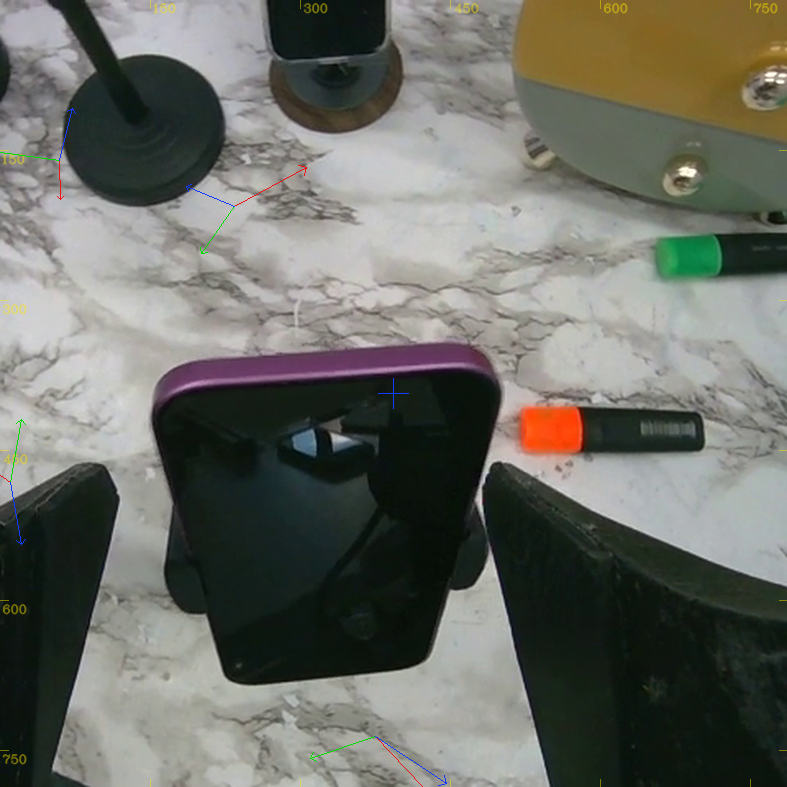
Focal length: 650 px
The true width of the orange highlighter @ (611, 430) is 2.5 cm.
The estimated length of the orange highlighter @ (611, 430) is 10.8 cm.
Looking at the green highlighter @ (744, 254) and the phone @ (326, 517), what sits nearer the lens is the phone.
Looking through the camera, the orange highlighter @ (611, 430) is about 37.2 cm away.
